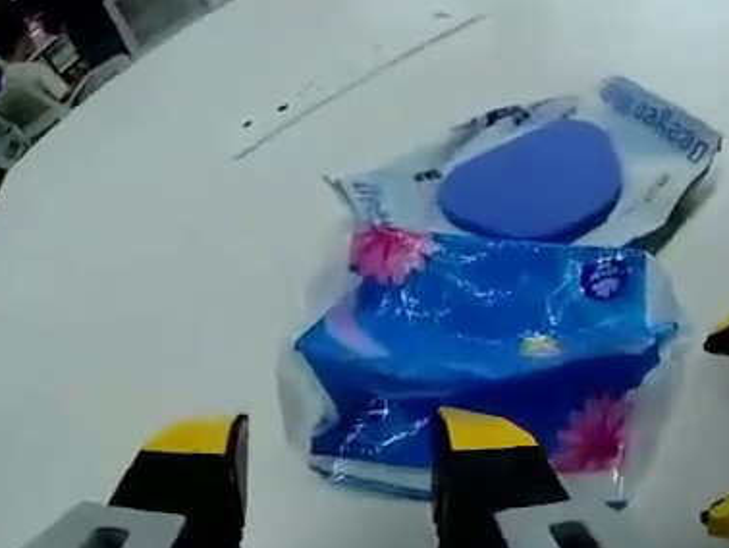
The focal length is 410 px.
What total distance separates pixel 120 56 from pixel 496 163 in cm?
224.7

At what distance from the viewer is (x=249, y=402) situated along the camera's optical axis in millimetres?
191

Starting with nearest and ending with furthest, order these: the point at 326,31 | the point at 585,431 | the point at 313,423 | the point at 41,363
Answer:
the point at 585,431 → the point at 313,423 → the point at 41,363 → the point at 326,31

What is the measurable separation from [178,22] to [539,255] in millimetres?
1812

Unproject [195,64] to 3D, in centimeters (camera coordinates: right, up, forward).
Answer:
(-23.9, 29.9, 49.4)

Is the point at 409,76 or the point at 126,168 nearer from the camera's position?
the point at 409,76

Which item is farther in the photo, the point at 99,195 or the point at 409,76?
the point at 99,195

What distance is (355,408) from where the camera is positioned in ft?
0.49

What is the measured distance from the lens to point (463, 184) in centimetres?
21.4

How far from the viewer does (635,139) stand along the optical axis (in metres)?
0.19

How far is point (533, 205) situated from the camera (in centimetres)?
19.2

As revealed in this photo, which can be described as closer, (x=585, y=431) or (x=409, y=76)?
(x=585, y=431)

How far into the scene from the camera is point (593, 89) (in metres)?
0.23

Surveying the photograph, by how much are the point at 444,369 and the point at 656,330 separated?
7.4cm

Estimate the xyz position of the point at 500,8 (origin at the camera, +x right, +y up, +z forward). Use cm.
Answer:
(14.9, 26.9, 34.2)

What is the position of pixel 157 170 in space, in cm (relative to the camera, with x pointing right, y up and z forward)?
(-19.9, 9.8, 34.8)

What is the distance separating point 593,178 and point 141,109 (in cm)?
54.2

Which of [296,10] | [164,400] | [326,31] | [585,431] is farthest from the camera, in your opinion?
[296,10]

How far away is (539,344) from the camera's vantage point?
0.445 ft

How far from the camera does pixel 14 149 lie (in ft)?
5.58

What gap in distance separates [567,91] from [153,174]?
368 mm

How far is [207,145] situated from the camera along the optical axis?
0.34 metres

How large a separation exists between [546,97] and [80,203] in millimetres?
470
